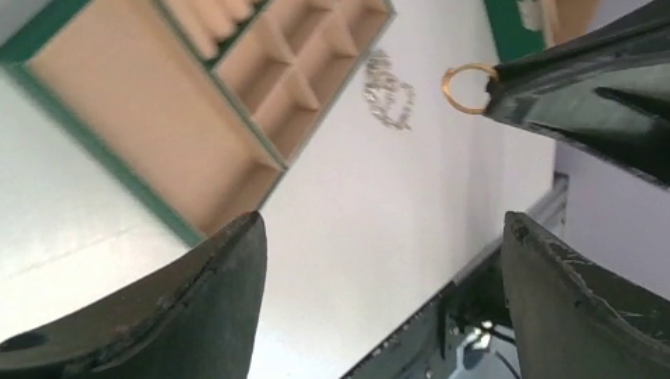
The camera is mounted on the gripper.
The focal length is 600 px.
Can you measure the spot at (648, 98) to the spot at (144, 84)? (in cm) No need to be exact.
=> Around 23 centimetres, point to point.
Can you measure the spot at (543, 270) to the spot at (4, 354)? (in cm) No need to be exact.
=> Around 8 centimetres, point to point.
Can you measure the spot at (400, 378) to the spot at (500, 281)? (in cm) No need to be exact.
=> Around 17 centimetres, point to point.
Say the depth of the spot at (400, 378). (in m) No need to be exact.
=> Looks like 0.60 metres.
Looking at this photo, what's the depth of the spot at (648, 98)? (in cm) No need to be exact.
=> It's about 20 centimetres away.
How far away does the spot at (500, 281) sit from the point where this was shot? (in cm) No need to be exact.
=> It's about 69 centimetres away.
